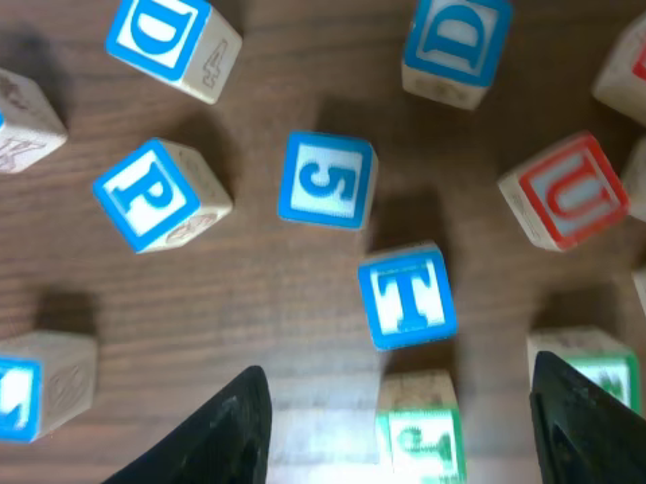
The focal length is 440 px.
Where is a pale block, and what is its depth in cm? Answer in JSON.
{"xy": [12, 125], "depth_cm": 15.7}
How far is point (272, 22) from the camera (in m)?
0.18
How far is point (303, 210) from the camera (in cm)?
15.0
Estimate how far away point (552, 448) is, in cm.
8.7
